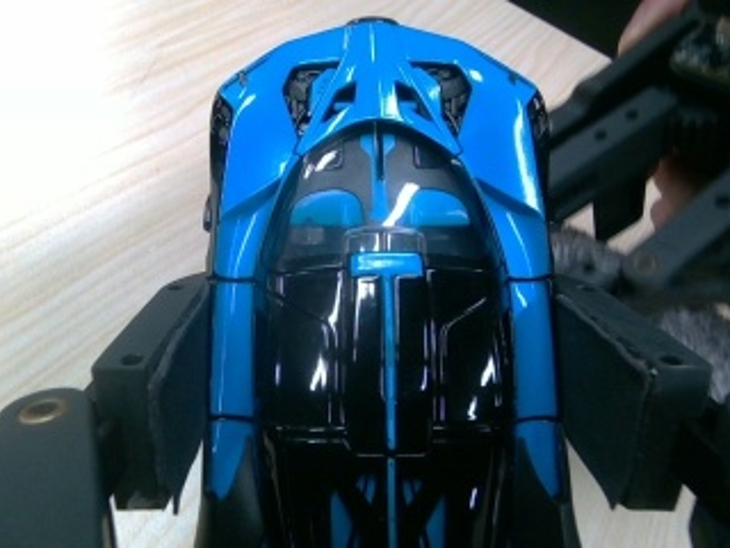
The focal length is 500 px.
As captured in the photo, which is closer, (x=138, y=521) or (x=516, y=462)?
(x=516, y=462)

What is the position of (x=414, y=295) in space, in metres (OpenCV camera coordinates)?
(0.007, 0.003, 0.076)

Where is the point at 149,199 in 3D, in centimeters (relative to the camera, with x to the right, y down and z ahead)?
(-9.8, -3.4, 21.8)

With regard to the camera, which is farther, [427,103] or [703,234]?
[703,234]

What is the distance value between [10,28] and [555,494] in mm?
335

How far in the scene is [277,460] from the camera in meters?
0.074

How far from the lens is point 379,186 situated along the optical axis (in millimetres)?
83

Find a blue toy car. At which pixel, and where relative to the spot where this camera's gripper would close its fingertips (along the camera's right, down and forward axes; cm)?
(379, 229), offset (0.2, -1.5, -3.4)

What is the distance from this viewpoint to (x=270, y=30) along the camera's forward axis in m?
0.319

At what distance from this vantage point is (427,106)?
0.088m

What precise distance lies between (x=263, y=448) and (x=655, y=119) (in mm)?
145

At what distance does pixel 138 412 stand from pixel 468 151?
0.066 metres

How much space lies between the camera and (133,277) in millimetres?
194

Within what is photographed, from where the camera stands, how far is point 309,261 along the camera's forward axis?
0.257ft

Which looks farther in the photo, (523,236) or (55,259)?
(55,259)

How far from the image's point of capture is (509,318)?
81 millimetres

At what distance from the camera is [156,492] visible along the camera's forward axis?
0.209ft

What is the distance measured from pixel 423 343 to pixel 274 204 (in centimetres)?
3.3
